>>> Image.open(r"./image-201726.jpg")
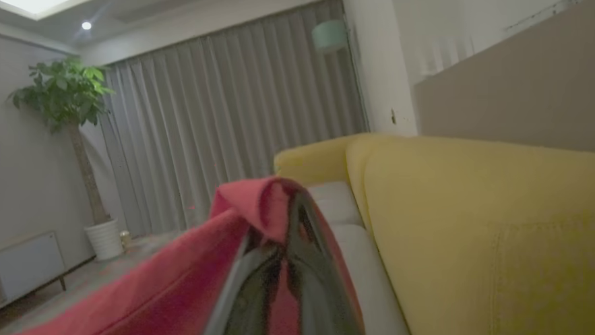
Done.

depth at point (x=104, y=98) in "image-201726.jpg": 3.74 metres
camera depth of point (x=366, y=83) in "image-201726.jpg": 3.06 metres
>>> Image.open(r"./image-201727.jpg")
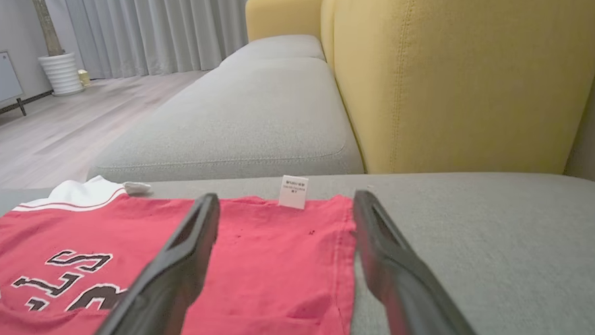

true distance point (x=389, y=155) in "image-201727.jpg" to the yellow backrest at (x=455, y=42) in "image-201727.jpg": 0.20 metres
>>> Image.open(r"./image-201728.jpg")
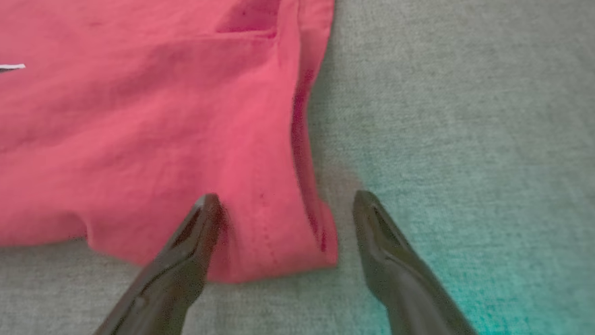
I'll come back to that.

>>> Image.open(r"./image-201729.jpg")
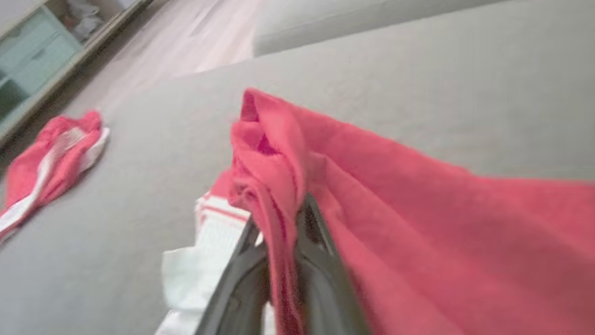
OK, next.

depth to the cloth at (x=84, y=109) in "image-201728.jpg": 0.12 metres
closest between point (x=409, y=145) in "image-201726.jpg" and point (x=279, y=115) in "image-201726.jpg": point (x=409, y=145) in "image-201726.jpg"
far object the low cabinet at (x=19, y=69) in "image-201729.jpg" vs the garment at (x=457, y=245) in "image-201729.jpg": the low cabinet
